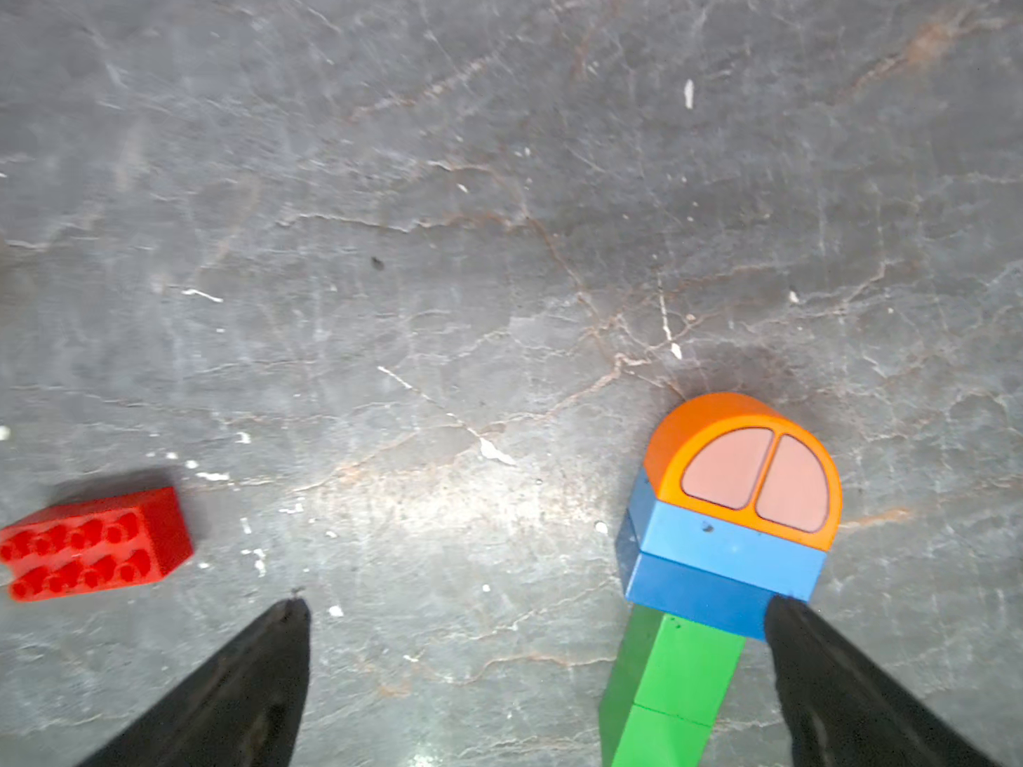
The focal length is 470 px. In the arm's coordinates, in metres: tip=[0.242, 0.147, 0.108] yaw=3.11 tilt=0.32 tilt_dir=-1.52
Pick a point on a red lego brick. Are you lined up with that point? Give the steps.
Red lego brick: pixel (112, 542)
Where the gripper would land: (551, 447)
Offset right in the picture ≈ -0.175 m
Offset up in the picture ≈ -0.034 m
Picture right, in the arm's axes = (cos(yaw), sin(yaw)) = (cos(3.11), sin(3.11)) = (-1.000, 0.032)
Picture up, in the arm's axes = (-sin(yaw), cos(yaw)) = (-0.032, -1.000)
Move = offset right × picture right + offset up × picture up = -0.175 × (-1.000, 0.032) + (-0.034) × (-0.032, -1.000) = (0.176, 0.028) m
New position = tip + move = (0.242, 0.147) + (0.176, 0.028) = (0.418, 0.175) m
Distance to move = √(0.176² + 0.028²) = 0.178 m
Lined up (within 0.02 m)? 0.178 ≥ 0.02, so no
